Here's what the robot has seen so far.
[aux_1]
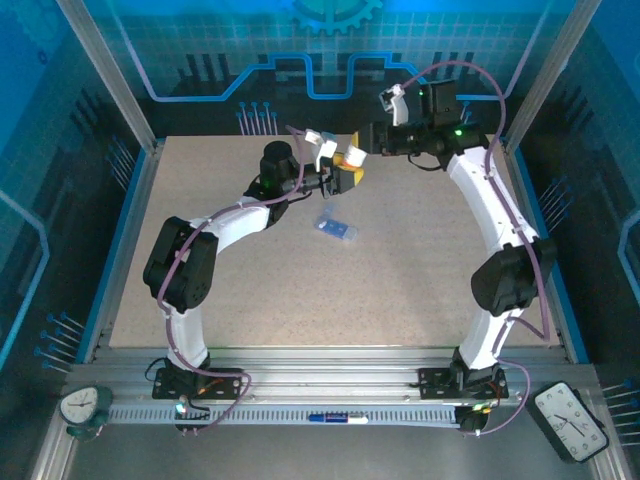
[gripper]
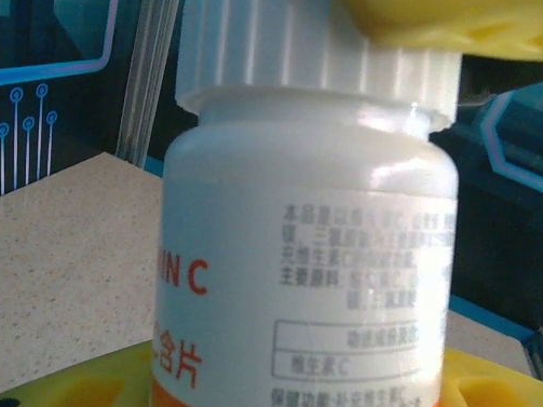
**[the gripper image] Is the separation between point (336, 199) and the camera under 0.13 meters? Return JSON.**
{"result": true}

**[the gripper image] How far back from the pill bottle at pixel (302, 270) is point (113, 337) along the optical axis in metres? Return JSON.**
{"result_m": 0.342}

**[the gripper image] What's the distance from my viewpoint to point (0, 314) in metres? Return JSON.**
{"result_m": 0.377}

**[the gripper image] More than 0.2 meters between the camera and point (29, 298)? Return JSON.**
{"result": true}

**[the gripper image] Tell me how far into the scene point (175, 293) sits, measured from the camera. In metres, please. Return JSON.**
{"result_m": 0.058}

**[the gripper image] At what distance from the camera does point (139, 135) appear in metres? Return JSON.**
{"result_m": 0.708}

